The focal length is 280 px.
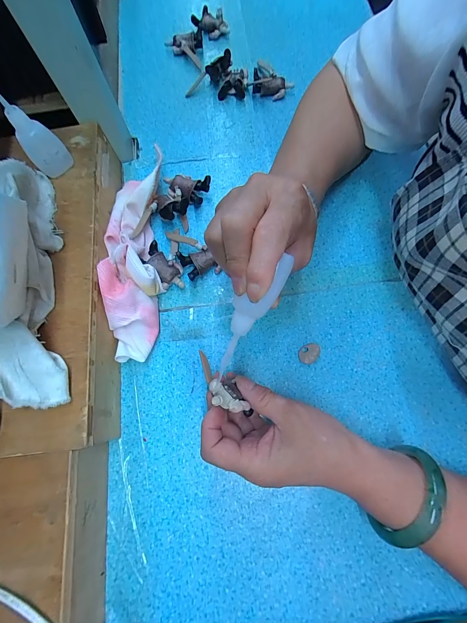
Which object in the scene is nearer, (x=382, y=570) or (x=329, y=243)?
(x=382, y=570)

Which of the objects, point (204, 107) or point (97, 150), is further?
point (204, 107)

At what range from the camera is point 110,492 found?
266 mm

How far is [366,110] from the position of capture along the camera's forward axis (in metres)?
0.277

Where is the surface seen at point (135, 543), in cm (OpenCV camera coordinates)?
(-8.8, 20.9, 25.1)

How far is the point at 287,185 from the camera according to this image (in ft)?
0.589

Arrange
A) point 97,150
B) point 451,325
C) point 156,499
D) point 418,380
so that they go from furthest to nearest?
1. point 97,150
2. point 418,380
3. point 156,499
4. point 451,325

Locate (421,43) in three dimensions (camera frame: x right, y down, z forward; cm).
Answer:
(14.6, -20.8, 21.6)

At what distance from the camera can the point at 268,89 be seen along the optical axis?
40.0 centimetres

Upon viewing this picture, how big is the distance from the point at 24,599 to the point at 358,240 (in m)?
0.434

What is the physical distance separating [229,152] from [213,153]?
0.071ft

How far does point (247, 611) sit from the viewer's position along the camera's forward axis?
23.3 cm

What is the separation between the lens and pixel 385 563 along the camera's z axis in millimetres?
241

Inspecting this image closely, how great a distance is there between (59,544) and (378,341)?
328 mm

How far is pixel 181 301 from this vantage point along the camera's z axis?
317 millimetres

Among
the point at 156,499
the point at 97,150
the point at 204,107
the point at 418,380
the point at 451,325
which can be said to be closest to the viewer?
the point at 451,325

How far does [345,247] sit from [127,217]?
0.256m

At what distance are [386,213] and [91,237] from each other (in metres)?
0.341

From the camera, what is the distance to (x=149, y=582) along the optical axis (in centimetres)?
24.1

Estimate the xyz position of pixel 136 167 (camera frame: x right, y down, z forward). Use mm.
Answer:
(-132, -196, 379)

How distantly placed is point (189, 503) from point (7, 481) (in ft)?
0.489

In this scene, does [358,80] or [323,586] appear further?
[358,80]

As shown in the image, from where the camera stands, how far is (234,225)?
164mm
